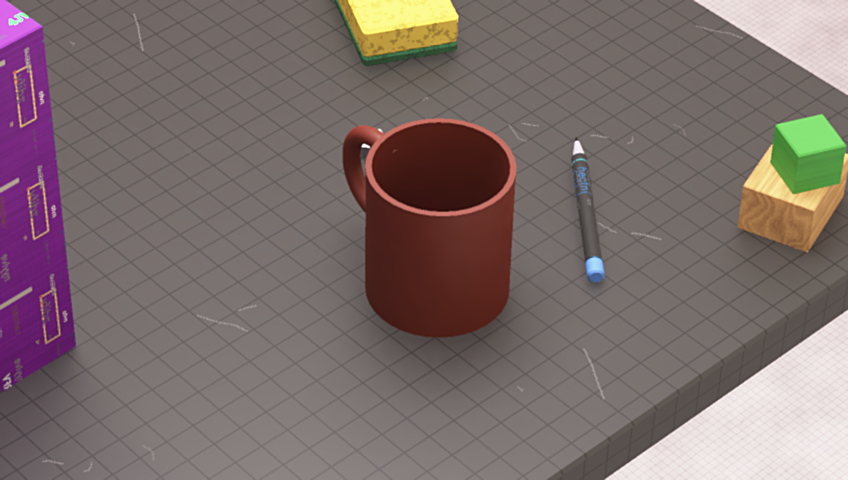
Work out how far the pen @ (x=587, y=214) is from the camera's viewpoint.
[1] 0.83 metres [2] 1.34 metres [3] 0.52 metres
2

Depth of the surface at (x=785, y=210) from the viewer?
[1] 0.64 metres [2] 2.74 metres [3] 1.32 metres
3

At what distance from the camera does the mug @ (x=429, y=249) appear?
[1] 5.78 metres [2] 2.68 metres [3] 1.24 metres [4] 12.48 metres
3

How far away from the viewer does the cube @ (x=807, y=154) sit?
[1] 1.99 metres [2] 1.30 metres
2

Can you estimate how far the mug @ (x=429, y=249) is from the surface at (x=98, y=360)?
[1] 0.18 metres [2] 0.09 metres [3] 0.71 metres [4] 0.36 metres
1

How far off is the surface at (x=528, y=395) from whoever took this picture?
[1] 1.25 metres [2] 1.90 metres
1

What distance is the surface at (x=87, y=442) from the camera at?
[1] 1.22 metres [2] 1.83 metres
1

